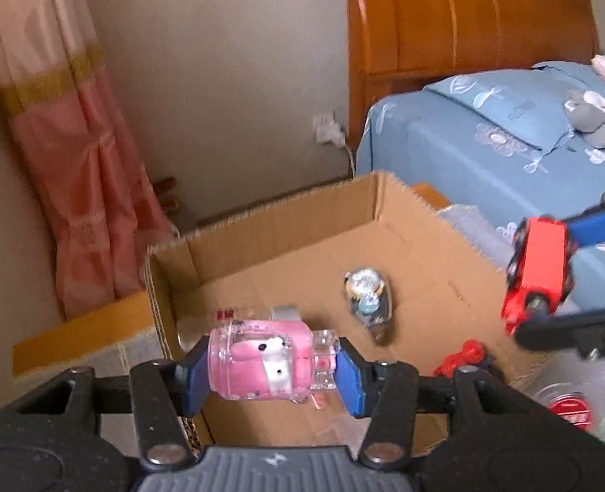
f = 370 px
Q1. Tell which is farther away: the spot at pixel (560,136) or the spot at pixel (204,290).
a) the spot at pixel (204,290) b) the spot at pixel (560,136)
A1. b

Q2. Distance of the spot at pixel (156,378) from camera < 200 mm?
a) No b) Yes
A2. b

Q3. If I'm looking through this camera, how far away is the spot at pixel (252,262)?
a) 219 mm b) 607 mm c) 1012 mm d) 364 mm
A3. d

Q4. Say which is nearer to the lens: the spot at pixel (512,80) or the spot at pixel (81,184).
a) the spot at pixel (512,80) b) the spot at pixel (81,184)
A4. b

